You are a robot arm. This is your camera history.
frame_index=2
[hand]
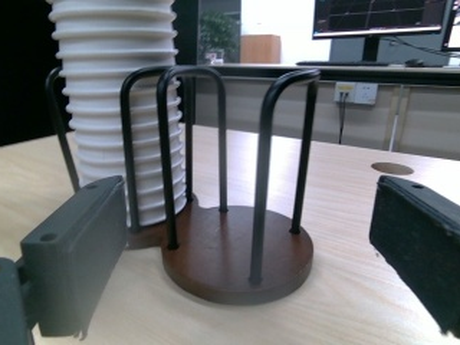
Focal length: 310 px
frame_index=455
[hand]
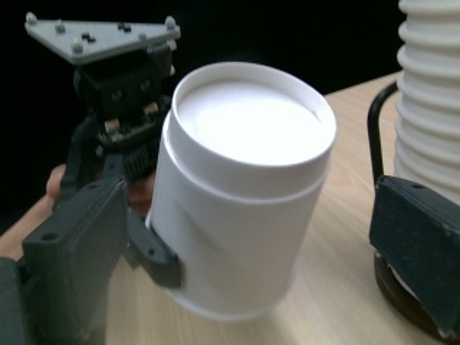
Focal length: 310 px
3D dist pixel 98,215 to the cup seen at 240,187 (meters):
0.04
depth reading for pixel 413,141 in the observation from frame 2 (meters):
1.33
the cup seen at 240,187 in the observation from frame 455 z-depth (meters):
0.10
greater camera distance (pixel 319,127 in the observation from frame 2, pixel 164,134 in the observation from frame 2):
pixel 319,127 in the observation from frame 2
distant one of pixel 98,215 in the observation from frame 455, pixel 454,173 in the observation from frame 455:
pixel 454,173 in the observation from frame 455
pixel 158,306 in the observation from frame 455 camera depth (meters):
0.24
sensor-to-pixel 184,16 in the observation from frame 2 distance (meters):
1.21
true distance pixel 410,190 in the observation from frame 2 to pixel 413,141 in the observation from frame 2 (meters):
1.44
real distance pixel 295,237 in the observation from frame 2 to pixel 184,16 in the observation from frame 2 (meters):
1.21
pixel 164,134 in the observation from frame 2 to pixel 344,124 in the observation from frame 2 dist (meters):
1.39
